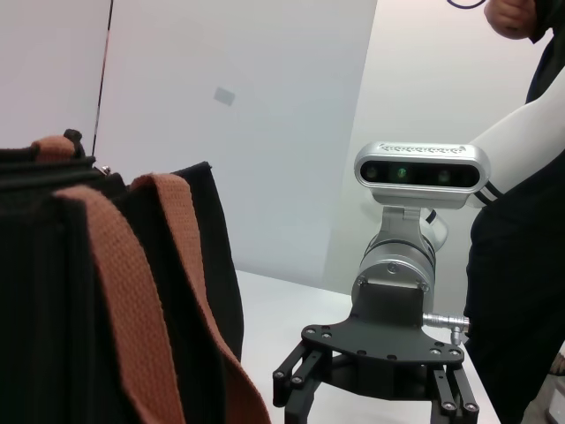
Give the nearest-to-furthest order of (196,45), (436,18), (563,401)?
(196,45) < (436,18) < (563,401)

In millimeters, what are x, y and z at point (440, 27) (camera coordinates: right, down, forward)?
(564, -642, 1865)

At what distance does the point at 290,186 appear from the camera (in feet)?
2.979

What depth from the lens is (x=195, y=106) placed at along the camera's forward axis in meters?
0.899

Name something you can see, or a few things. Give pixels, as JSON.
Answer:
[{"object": "bag", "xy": [53, 300]}]

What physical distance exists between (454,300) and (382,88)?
87.2 cm

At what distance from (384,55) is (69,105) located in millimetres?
1340

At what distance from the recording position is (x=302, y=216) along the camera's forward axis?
0.919 metres

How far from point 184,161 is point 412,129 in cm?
123.4

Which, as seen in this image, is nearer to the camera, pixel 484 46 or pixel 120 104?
pixel 120 104

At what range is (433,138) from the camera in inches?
76.50

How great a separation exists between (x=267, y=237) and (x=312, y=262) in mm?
90

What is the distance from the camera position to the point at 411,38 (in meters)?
1.885

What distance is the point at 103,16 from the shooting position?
34.29 inches

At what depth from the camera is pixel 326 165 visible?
0.893m

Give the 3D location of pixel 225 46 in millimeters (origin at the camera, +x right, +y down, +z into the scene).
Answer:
(-82, -271, 870)

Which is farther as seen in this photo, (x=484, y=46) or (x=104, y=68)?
(x=484, y=46)

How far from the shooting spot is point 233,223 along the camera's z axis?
3.056 feet
